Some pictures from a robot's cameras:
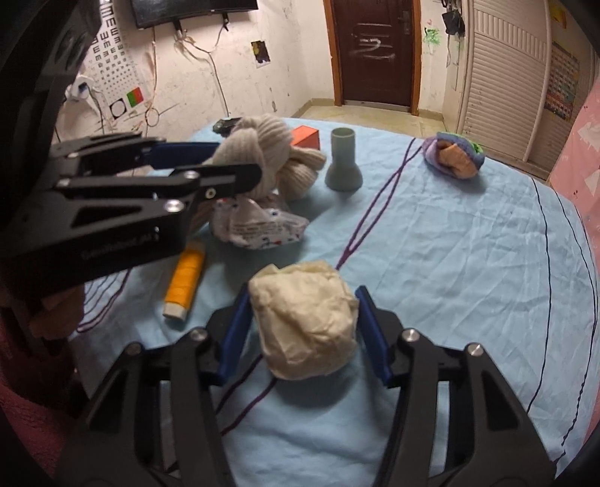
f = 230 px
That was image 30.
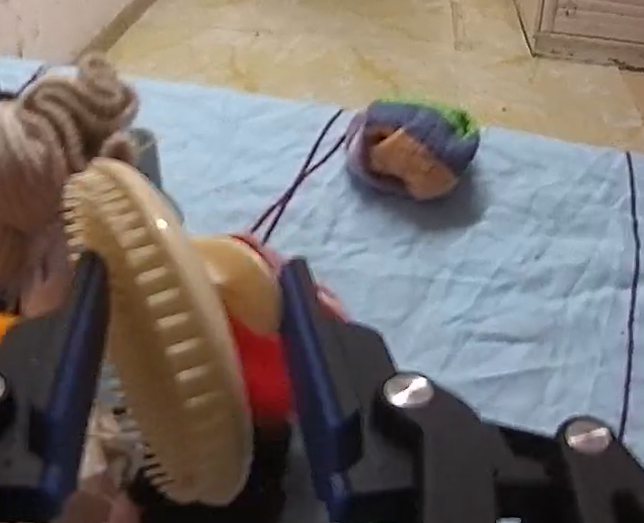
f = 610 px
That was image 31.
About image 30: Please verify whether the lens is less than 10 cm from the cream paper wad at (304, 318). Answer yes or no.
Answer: Yes.
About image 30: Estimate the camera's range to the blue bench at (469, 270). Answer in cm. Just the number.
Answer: 12.5
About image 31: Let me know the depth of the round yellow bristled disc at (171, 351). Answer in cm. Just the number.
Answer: 10.4
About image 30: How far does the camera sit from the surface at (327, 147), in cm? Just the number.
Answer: 23.3
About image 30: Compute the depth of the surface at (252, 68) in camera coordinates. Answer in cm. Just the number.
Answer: 128.1
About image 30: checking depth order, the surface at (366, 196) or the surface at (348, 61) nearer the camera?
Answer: surface at (366, 196)
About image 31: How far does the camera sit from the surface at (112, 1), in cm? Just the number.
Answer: 191.8
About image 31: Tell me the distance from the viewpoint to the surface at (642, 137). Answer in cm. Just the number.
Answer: 158.0
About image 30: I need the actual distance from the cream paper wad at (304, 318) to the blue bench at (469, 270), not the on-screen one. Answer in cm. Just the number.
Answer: 11.8
